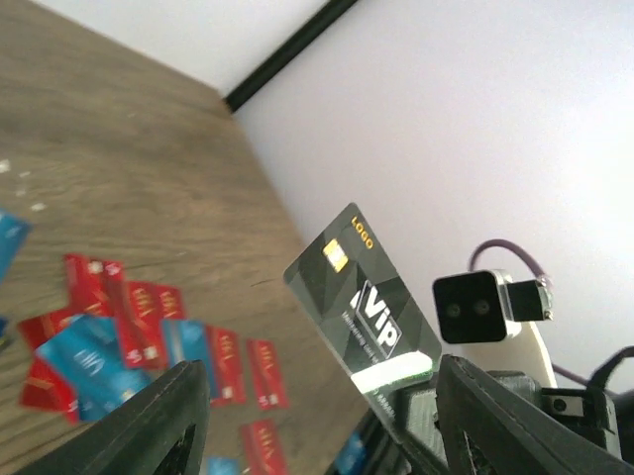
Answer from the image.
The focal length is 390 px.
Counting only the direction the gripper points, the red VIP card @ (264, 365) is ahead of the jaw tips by 29.8 cm.
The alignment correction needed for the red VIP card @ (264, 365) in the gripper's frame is 7.0 cm to the left and 27.0 cm down.
